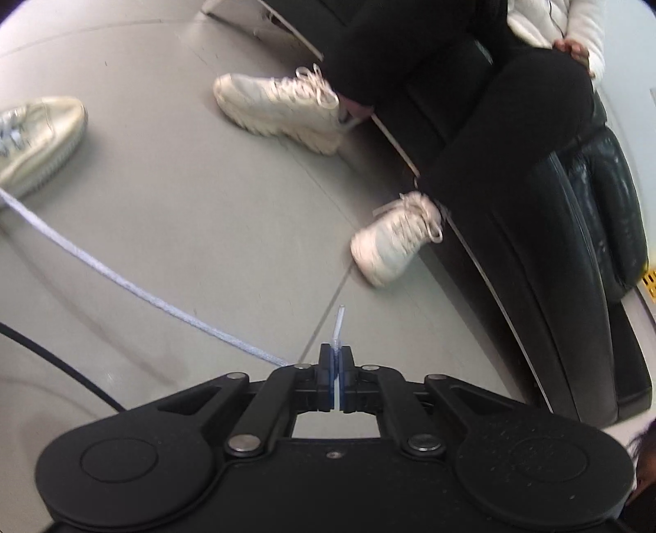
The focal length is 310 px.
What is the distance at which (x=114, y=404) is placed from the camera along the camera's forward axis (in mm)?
172

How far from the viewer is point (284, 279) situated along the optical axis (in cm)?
34.4

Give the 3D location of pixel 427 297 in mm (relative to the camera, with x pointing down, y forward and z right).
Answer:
(30, 580, 184)

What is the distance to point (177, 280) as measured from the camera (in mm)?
252

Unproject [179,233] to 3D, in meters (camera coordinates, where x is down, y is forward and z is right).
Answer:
(-0.048, 0.270, -0.152)

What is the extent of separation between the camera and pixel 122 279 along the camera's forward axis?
0.696 feet

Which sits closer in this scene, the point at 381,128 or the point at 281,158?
the point at 281,158

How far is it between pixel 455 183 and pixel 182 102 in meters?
0.427

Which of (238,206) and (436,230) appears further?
(436,230)

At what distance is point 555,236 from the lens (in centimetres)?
47.1

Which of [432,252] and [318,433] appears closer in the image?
[318,433]

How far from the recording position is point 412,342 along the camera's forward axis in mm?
481

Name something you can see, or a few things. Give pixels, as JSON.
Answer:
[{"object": "taut lace", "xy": [135, 289]}]

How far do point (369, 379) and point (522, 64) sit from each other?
0.461 m

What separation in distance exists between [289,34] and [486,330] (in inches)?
41.51

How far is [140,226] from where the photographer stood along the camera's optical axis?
240 millimetres

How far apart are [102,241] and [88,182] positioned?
0.069 m

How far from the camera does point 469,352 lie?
639mm
